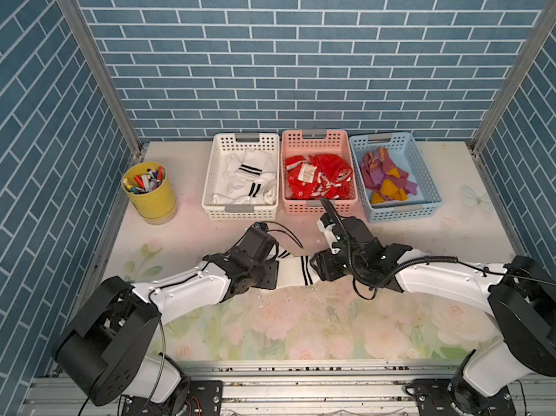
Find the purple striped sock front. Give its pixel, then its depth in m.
(386, 182), 1.045 m
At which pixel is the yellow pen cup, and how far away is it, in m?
(145, 183), 0.964 m
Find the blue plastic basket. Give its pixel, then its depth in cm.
(401, 147), 119.7 cm
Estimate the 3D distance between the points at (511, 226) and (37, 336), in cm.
128.2
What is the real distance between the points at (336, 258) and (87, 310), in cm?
49.0
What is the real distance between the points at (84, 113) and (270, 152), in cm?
54.5
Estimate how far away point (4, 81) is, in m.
0.699
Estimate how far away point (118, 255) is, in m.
0.983
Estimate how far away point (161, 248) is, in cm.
98.4
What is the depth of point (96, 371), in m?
0.426
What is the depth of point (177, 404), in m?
0.661
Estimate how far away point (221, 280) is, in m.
0.608
